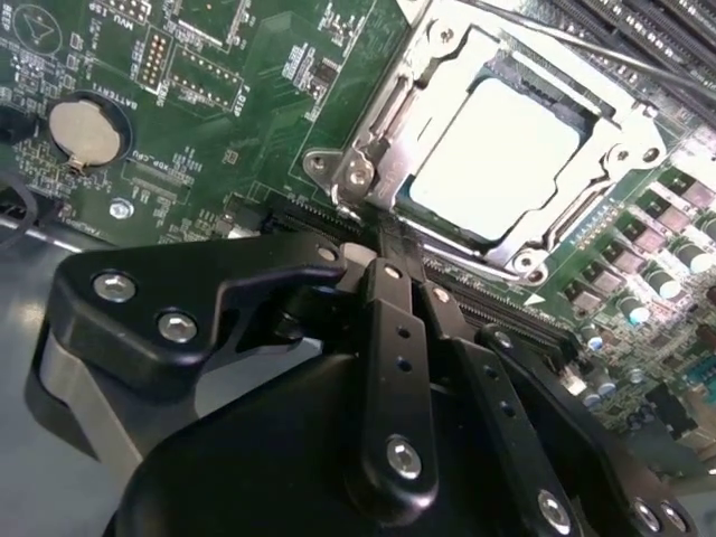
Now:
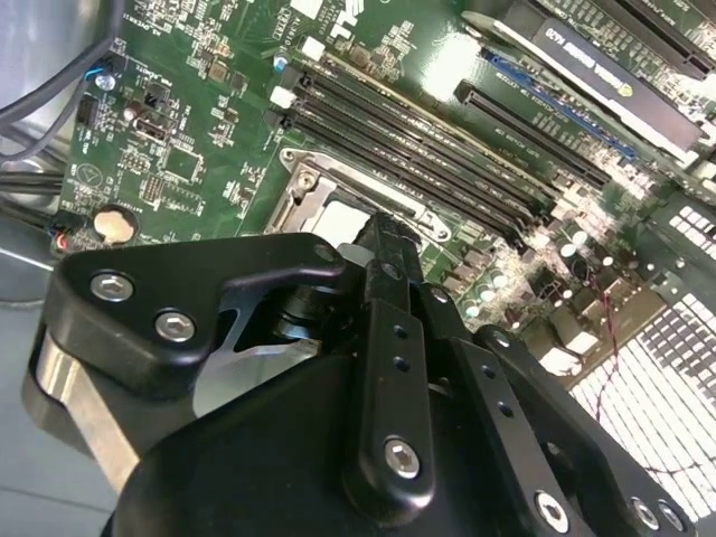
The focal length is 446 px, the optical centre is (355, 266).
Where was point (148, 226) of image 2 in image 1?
[147, 137]
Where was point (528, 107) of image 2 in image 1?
out of view
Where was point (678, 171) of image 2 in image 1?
out of view
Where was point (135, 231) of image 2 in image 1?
[125, 145]
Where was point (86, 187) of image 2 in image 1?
[33, 56]
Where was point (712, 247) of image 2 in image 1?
out of view
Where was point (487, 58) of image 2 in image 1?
out of view
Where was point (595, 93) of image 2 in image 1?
out of view
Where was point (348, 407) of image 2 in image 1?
on the gripper
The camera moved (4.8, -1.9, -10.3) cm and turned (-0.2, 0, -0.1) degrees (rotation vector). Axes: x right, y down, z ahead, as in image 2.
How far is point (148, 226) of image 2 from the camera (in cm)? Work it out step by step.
Match in image 1: (147, 137)
Lens distortion: small
With the camera's turn undone = (147, 137) rotated by (0.2, 0, 0.1) degrees = (147, 135)
Parallax in y = 135 − 226 = -91 px
Pixels from centre = 135 − 266 = -131 px
Depth = (focal length × move down − pixels from centre × move ahead) ÷ parallax = (446 × (-1.9) − (-131) × (-10.3)) ÷ (-91) = (-847.4 − 1349.3) ÷ (-91) = -2196.7 ÷ (-91) = 24.1 cm
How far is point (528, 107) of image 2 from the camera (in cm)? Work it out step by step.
Match in image 1: out of view, so can't triangulate
Estimated depth ≈ 21.0 cm
